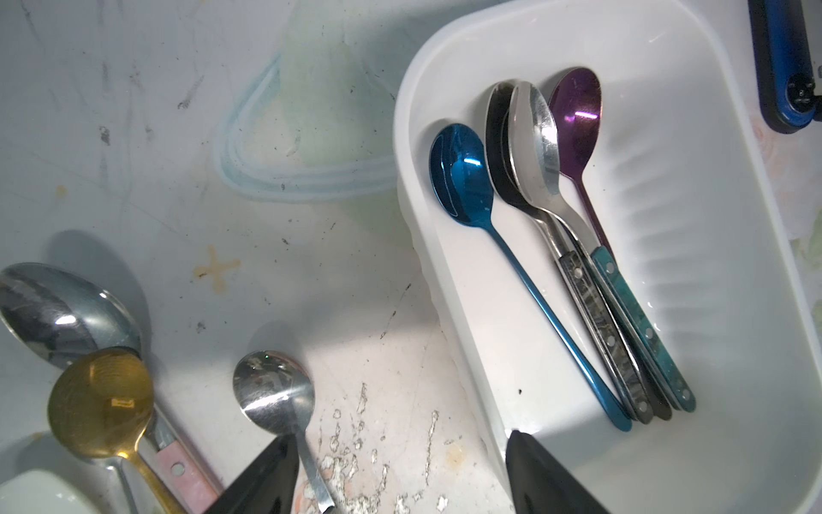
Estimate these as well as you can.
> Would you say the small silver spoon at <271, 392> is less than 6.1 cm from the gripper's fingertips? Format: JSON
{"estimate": false}
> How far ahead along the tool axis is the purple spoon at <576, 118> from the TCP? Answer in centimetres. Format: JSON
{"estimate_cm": 12}
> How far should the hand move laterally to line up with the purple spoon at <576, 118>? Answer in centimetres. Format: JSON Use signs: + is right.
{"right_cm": 10}
